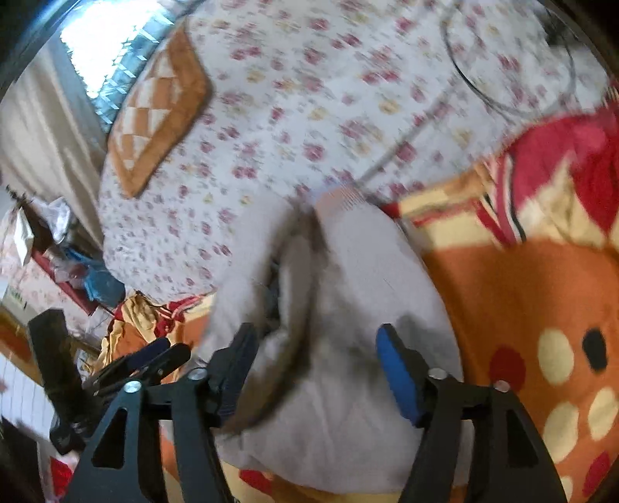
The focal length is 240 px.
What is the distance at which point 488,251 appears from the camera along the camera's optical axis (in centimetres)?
16.9

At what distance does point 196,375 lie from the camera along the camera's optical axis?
7.3 centimetres

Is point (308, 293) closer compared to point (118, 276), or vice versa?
point (308, 293)

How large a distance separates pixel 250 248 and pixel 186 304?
467 millimetres

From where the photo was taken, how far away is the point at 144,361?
0.635 ft

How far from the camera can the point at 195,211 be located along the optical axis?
427 mm

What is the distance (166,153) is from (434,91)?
493mm

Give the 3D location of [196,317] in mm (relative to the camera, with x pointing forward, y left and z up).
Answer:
(466, 256, -115)

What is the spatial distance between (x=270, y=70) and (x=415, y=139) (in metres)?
0.24

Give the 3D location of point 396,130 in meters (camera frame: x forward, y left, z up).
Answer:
(0.245, -0.101, 0.164)

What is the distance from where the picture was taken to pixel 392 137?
0.25 meters

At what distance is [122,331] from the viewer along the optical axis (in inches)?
22.19

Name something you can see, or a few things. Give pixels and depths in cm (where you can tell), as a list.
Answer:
- pinkish ribbed cuff [341, 197]: 22.2 cm
- orange checked cushion [158, 112]: 32.5 cm
- cluttered floor [58, 252]

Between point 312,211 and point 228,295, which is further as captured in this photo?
point 312,211

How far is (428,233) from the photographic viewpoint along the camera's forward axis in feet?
0.76

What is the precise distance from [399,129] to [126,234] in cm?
79.7

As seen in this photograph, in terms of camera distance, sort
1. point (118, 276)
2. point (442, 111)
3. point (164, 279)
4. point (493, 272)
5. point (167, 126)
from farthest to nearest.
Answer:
point (118, 276)
point (164, 279)
point (167, 126)
point (442, 111)
point (493, 272)

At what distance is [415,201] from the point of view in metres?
0.27
